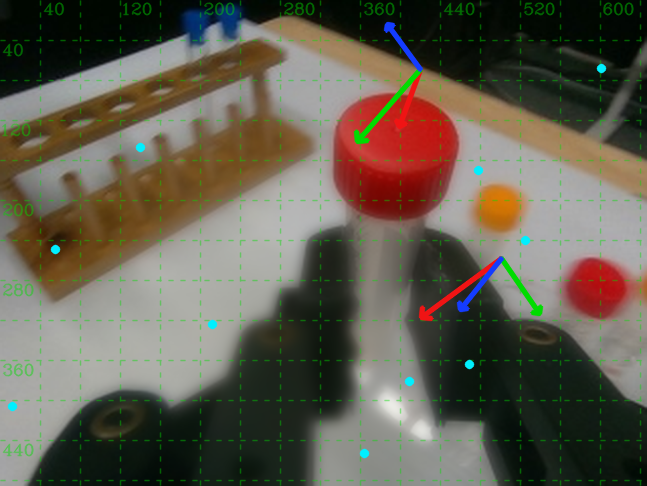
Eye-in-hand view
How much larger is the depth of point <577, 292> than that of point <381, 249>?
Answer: 7.3 centimetres
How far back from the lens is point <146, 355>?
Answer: 26.9 centimetres
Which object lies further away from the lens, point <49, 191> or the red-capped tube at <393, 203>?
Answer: point <49, 191>
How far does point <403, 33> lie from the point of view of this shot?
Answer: 150.9 centimetres
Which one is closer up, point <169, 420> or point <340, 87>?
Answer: point <169, 420>
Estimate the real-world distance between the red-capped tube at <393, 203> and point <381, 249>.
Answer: 2.1 centimetres
